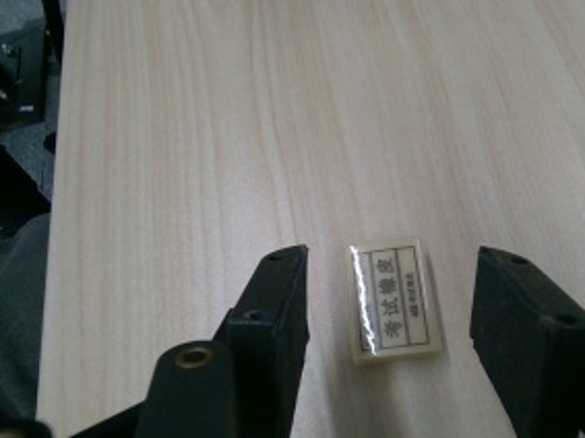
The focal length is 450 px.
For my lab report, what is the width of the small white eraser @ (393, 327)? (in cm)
2.0 cm
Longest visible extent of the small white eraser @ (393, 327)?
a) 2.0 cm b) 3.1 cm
b)
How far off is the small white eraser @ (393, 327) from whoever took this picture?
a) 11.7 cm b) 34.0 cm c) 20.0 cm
a)
